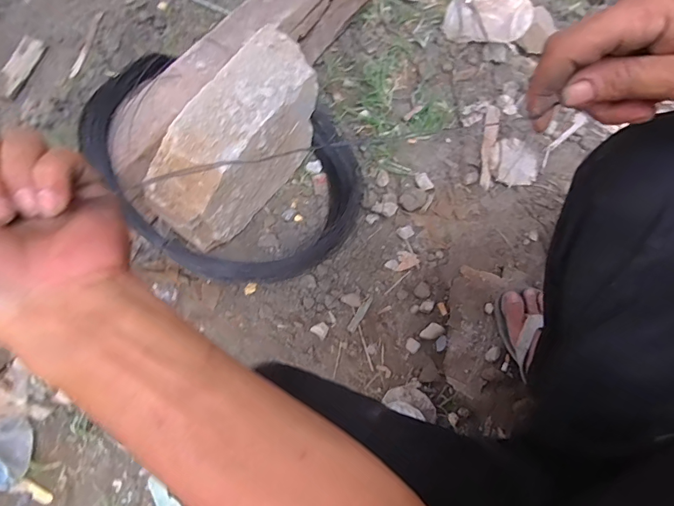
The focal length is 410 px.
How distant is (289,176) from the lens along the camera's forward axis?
0.709m

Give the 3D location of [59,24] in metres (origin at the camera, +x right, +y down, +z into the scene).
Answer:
(-0.572, -0.470, 0.845)

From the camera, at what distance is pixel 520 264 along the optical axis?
674mm

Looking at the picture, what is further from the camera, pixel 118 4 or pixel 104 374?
pixel 118 4

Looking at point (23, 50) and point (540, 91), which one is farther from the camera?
point (23, 50)

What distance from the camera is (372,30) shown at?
2.729 ft

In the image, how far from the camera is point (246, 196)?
0.605 meters

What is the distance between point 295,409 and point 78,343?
0.366 feet

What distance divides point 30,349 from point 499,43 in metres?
0.852

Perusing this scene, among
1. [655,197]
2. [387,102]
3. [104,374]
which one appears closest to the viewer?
[104,374]

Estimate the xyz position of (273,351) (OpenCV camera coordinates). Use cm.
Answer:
(-9.8, 15.3, 63.7)

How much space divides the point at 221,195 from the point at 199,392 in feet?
1.294

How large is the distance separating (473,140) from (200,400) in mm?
689

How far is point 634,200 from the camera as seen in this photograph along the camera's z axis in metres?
0.262

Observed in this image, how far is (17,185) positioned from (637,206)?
0.352 m

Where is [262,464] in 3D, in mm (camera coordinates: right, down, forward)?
(-36, 101, 197)

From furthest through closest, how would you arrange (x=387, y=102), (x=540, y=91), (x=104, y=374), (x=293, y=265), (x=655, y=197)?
(x=387, y=102), (x=293, y=265), (x=655, y=197), (x=540, y=91), (x=104, y=374)

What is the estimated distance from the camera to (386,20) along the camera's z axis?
0.838 meters

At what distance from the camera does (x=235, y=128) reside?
0.522 meters

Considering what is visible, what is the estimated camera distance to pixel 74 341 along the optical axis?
0.183m

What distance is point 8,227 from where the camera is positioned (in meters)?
0.204

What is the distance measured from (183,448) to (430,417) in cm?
47.9

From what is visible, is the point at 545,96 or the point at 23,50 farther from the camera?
the point at 23,50
